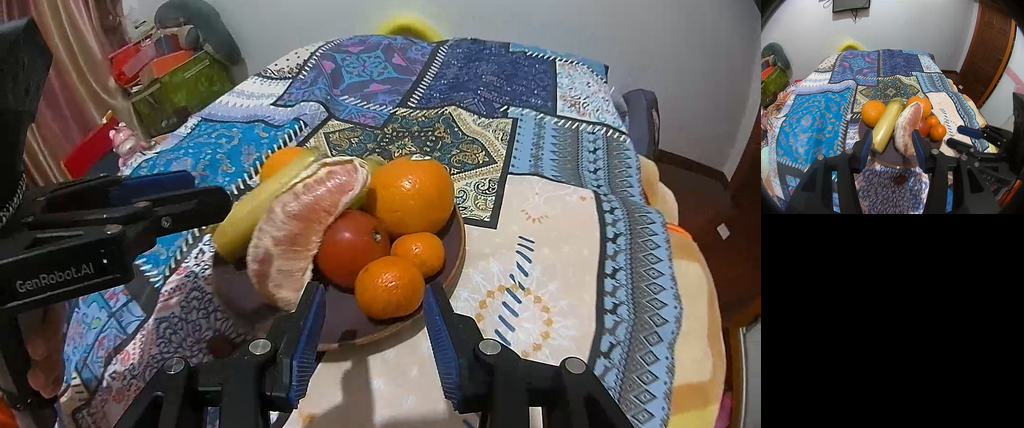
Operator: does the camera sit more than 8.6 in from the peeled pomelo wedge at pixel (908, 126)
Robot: No
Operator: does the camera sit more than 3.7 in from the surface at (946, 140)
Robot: Yes
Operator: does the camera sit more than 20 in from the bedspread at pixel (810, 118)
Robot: No
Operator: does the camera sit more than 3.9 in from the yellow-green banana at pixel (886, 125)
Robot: Yes
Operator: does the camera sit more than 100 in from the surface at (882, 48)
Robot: No
